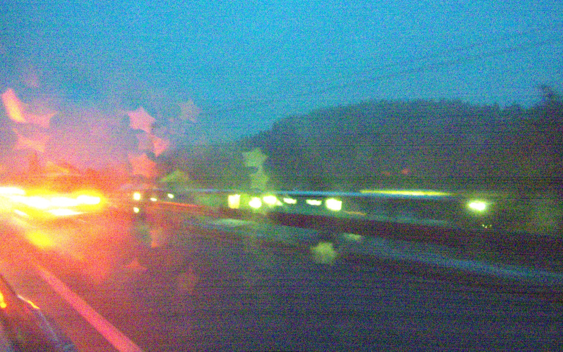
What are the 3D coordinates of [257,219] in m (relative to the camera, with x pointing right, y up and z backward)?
(-2.88, -6.45, -43.90)

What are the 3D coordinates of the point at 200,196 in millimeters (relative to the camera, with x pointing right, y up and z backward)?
(-11988, -3166, -45451)

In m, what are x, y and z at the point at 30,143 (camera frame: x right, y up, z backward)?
(-2.96, 0.37, -3.50)

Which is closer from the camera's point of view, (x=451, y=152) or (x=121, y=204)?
(x=121, y=204)

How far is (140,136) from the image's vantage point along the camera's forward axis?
10.7ft

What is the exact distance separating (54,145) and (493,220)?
20378 mm

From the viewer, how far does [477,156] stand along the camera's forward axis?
19.1m

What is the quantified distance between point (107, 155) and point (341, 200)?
3187 centimetres

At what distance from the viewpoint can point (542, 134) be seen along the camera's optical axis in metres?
30.9

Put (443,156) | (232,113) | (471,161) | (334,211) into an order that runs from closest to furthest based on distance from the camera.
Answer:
1. (232,113)
2. (471,161)
3. (443,156)
4. (334,211)

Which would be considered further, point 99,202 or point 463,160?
point 463,160

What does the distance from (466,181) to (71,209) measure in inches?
740

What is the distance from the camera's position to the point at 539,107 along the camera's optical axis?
33213 millimetres

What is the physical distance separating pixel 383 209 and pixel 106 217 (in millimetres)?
27017

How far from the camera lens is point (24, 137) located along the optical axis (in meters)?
3.57

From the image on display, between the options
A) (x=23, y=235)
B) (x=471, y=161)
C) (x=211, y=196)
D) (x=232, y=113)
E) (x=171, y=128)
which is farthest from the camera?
(x=211, y=196)

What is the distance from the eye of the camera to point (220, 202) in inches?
1888

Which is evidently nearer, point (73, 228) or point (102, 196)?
point (73, 228)

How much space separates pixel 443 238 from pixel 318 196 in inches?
578

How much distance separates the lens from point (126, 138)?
3.39m

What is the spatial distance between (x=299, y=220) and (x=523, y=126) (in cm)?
2756

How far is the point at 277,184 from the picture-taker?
46.3 metres

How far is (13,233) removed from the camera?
885 cm
